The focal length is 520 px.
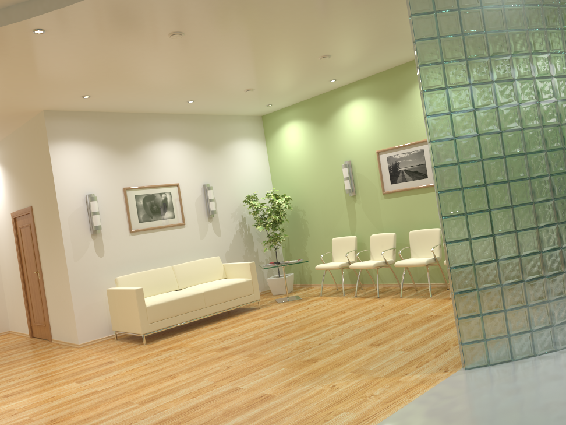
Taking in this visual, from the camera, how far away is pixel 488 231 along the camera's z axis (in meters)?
4.07

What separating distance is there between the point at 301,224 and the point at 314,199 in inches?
23.5

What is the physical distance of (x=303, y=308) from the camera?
7559mm

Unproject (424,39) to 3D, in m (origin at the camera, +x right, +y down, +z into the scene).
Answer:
(1.11, -1.34, 4.04)

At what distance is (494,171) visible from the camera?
409 cm

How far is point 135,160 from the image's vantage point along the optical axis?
318 inches

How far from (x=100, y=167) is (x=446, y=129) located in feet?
17.7

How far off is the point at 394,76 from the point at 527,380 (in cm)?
529

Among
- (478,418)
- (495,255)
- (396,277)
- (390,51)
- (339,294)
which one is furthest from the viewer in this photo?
(339,294)

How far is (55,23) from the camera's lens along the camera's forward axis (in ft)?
14.7

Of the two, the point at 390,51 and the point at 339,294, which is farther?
the point at 339,294

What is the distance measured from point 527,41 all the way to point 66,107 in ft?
19.3

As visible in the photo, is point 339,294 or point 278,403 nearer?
point 278,403

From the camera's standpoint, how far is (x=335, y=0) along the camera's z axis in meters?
4.93

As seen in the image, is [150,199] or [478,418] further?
[150,199]

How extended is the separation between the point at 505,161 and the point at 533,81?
28.3 inches

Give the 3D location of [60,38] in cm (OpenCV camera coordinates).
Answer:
(-208, -162, 481)

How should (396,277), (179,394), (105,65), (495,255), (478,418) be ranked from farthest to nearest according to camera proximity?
1. (396,277)
2. (105,65)
3. (179,394)
4. (495,255)
5. (478,418)

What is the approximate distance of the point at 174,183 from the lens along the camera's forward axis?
8491mm

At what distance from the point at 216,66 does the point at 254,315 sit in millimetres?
3567

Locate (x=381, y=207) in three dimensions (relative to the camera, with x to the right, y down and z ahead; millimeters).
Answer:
(1565, -83, 8250)

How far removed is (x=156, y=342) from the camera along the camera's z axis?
22.2ft

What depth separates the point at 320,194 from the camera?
9142 millimetres
